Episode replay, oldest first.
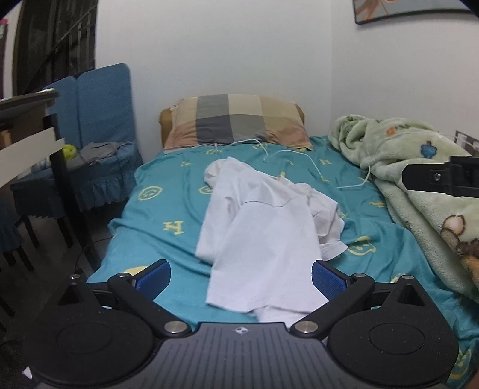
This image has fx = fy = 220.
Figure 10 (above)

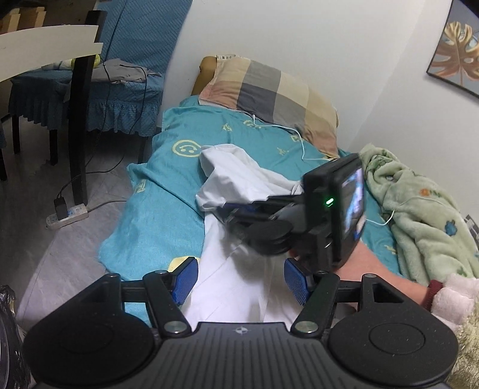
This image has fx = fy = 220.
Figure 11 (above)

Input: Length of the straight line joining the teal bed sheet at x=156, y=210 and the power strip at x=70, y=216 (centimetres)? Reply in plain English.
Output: distance from the teal bed sheet at x=156, y=210 to the power strip at x=70, y=216 is roughly 56.9 cm
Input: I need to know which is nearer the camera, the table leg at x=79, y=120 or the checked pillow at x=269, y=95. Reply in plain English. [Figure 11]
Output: Of the checked pillow at x=269, y=95 and the table leg at x=79, y=120, the one nearer the lens is the table leg.
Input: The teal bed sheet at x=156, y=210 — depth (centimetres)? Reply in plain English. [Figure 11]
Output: The z-distance from the camera to the teal bed sheet at x=156, y=210 is 34.2 cm.
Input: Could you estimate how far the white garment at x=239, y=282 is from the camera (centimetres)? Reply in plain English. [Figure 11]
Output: The z-distance from the camera to the white garment at x=239, y=282 is 27.3 cm.
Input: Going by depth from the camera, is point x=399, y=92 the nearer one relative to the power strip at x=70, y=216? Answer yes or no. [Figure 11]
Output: no
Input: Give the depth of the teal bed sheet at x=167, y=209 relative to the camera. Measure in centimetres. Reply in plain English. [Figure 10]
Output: Measured from the camera, the teal bed sheet at x=167, y=209 is 51.0 cm away.
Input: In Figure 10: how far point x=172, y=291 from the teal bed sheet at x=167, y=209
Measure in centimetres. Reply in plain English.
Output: The estimated distance from the teal bed sheet at x=167, y=209 to point x=172, y=291 is 25.3 cm.
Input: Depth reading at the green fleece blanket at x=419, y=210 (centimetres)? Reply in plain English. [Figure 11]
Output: The green fleece blanket at x=419, y=210 lies at roughly 53.7 cm from the camera.
